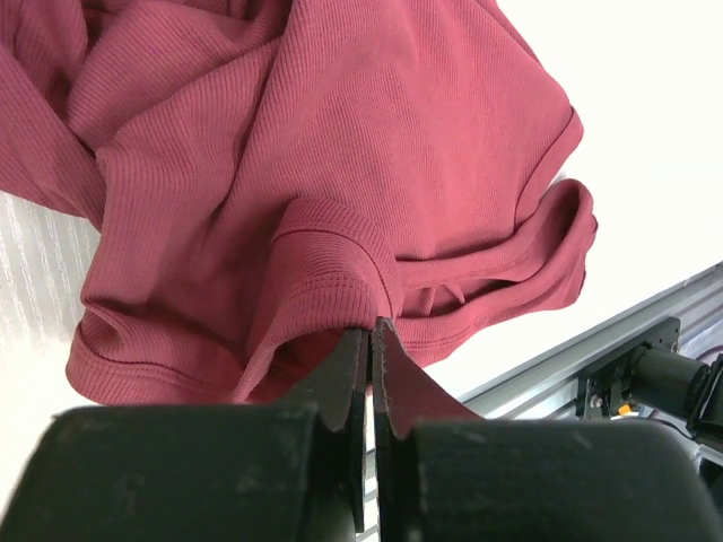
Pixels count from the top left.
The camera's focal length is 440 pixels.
From the point at (52, 63) to the ribbed cloth at (338, 148) it is 10.1 cm.
Between the point at (197, 52) and the point at (662, 379), the distance is 48.7 cm.
The ribbed cloth at (338, 148) and the point at (52, 63) differ in depth, and the closer of them is the point at (52, 63).
